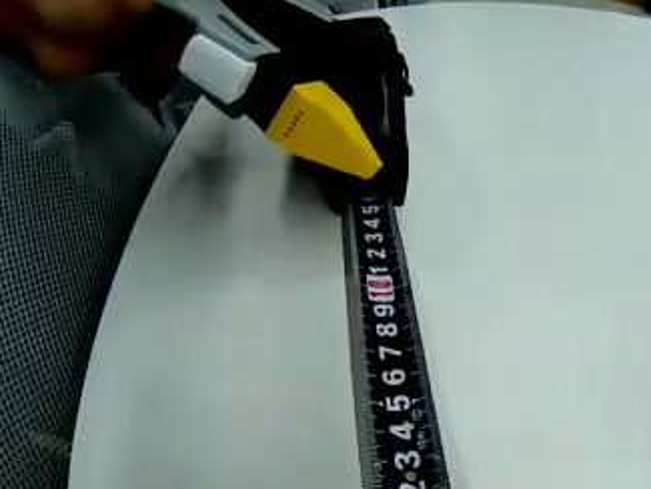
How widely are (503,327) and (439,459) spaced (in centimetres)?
6.3

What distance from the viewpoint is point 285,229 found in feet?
0.72

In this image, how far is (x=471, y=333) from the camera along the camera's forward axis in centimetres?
15.6

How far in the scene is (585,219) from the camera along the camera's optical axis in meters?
0.18

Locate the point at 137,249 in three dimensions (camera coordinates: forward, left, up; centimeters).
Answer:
(23.9, 11.4, 0.1)

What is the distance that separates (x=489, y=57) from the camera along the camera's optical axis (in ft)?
1.12

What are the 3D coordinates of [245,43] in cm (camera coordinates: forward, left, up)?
(16.9, 3.8, 8.8)

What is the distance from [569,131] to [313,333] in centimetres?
21.1

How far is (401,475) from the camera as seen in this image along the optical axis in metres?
0.11

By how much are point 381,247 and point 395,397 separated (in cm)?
6.8

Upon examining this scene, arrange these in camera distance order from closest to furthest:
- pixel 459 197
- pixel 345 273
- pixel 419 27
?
pixel 345 273, pixel 459 197, pixel 419 27

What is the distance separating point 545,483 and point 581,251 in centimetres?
11.1

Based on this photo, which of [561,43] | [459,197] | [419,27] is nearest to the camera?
[459,197]

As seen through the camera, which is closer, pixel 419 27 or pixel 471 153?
pixel 471 153

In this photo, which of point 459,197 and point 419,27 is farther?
point 419,27

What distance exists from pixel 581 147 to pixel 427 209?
118 millimetres

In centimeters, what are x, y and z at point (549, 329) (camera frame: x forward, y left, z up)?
(14.8, -8.8, -3.2)

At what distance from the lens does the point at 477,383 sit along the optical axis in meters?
0.14

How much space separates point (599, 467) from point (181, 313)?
0.19 meters

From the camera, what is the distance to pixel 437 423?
13.3cm

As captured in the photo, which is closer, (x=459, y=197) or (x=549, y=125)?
(x=459, y=197)

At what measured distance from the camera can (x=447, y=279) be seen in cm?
17.6

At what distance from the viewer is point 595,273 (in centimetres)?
16.2
